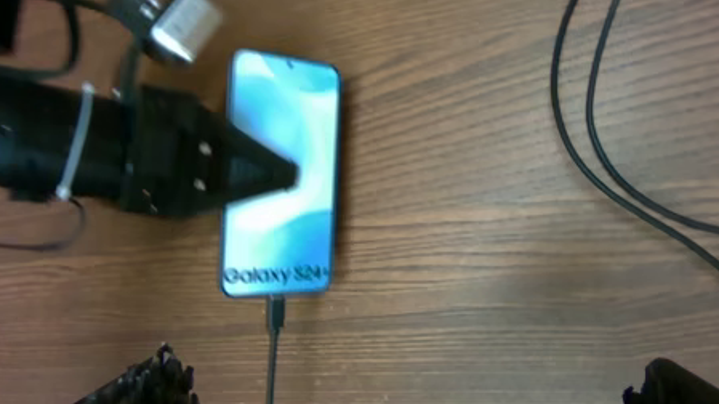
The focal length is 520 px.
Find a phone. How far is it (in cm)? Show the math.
Pixel: (284, 88)
Edge pixels: (276, 294), (286, 59)
Span in the image = √((286 − 276)² + (294 − 59)²) = 235 px
Actual span ≈ 15.2 cm
Distance from the camera = focal length × actual span / span in the image = 520 × 15.2 / 235 = 33.6 cm
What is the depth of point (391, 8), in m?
0.40
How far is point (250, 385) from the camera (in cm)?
41.3
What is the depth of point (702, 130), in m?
0.34
